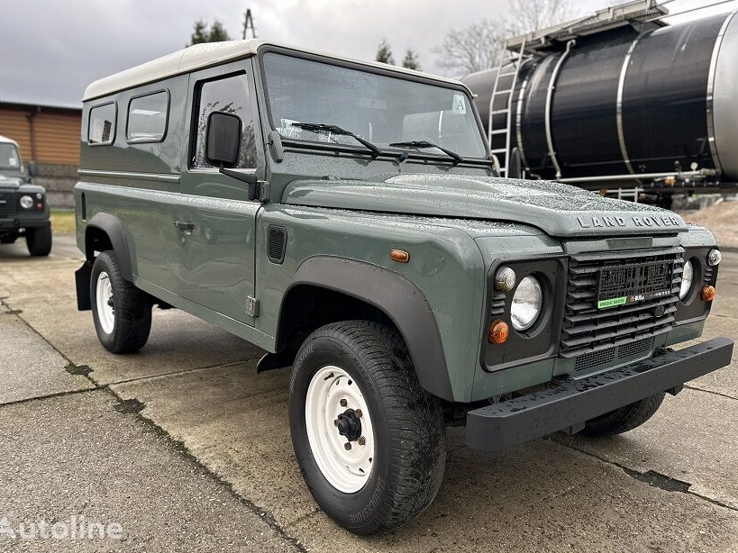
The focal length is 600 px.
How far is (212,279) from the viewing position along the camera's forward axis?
3524 mm

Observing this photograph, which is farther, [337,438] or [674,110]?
[674,110]

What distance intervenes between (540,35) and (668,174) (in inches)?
117

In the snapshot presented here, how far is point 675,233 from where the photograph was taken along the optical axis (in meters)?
2.77

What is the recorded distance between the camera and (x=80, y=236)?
5.41m

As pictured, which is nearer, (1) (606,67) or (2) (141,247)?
(2) (141,247)

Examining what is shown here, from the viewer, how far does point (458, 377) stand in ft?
6.81

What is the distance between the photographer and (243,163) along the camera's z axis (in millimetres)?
3248

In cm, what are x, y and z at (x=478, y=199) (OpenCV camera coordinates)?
(46, -33, 253)

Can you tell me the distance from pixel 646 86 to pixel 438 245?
23.1ft

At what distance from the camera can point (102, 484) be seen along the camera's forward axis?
9.36ft

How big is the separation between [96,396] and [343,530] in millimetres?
2268

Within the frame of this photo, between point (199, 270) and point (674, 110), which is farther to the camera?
point (674, 110)

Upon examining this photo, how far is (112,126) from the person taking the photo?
484 centimetres

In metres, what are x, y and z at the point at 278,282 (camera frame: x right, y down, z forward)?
(-0.44, 0.03, 2.93)

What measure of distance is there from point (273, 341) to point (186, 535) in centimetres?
96

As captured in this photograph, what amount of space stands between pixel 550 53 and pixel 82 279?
25.2 feet

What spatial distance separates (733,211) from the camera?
73.3 ft

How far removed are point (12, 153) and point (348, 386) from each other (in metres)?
11.4

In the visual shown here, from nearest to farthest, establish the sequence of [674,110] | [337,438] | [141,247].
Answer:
[337,438]
[141,247]
[674,110]

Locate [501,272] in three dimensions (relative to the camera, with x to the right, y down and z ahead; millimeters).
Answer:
(463, -14, 2092)

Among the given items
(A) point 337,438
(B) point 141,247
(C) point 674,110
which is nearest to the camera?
(A) point 337,438

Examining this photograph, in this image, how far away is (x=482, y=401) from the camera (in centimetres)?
255
